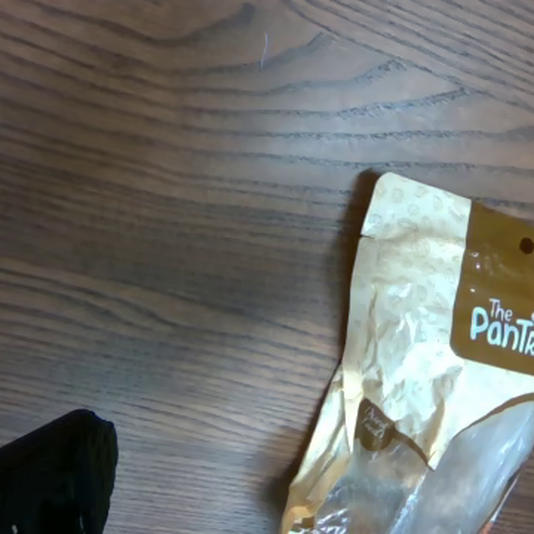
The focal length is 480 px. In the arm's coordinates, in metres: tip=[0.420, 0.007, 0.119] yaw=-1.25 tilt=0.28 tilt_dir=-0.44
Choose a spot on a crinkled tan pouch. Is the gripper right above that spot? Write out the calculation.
Crinkled tan pouch: at (426, 356)
Where the gripper would land: (280, 273)
Gap right in the picture: about 0.055 m
Gap up in the picture: about -0.027 m
Picture right, in the arm's axes = (cos(yaw), sin(yaw)) = (cos(-1.25), sin(-1.25)) = (0.315, -0.949)
Picture up, in the arm's axes = (-sin(yaw), cos(yaw)) = (0.949, 0.315)
Move = gap right * picture right + gap up * picture up = 0.055 * (0.315, -0.949) + (-0.027) * (0.949, 0.315) = (-0.008, -0.061) m
Goal = tip + move = (0.420, 0.007) + (-0.008, -0.061) = (0.412, -0.054) m
Length of the move = sqrt((-0.008)^2 + (-0.061)^2) = 0.062 m
Lined up (within 0.02 m)? 0.062 >= 0.02, so no
